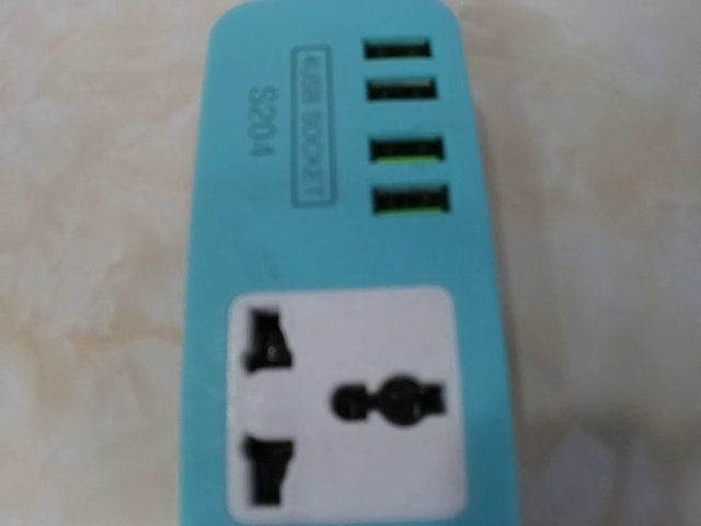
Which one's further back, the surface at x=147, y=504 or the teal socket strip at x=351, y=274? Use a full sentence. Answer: Of the surface at x=147, y=504 and the teal socket strip at x=351, y=274, the one farther from the camera is the surface at x=147, y=504.
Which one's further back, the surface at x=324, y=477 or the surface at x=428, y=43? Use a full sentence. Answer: Of the surface at x=324, y=477 and the surface at x=428, y=43, the one farther from the camera is the surface at x=428, y=43.
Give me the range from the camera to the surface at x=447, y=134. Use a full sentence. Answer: The distance between the camera and the surface at x=447, y=134 comes out to 9.2 centimetres.
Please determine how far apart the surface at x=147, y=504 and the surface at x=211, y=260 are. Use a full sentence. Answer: The surface at x=147, y=504 and the surface at x=211, y=260 sit about 6.4 centimetres from each other.
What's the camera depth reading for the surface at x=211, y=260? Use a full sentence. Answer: The depth of the surface at x=211, y=260 is 8.7 centimetres.
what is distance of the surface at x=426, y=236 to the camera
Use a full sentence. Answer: Looking through the camera, the surface at x=426, y=236 is about 8.6 centimetres away.
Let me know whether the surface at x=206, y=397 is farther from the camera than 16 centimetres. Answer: No.
